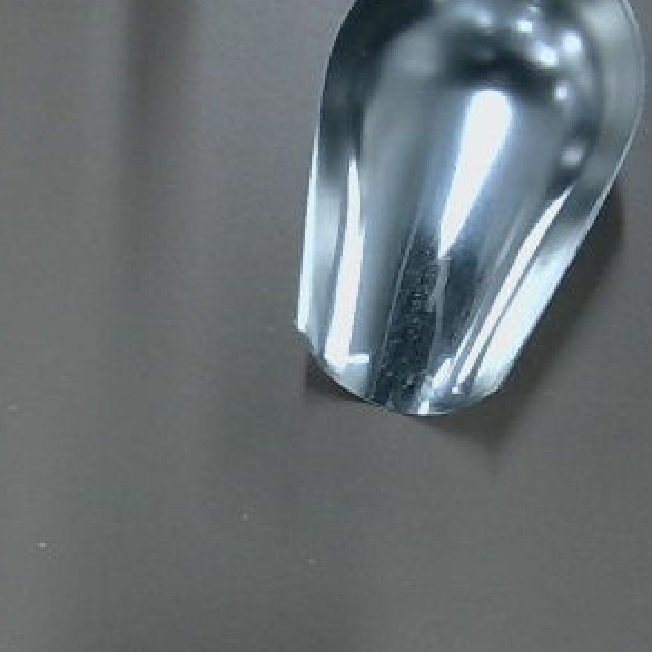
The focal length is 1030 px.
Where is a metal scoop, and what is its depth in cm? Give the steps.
Location: (483, 99)
Endpoints: (326, 80), (595, 214)
Size in pixels = sqrt((595 - 326)^2 + (214 - 80)^2) = 301 px
Physical size ≈ 9.3 cm
Distance from the camera = focal length * physical size / size in pixels = 1030 * 9.3 / 301 = 31.8 cm
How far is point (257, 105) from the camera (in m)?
0.360
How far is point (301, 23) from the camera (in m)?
0.363
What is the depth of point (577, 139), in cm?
31.4
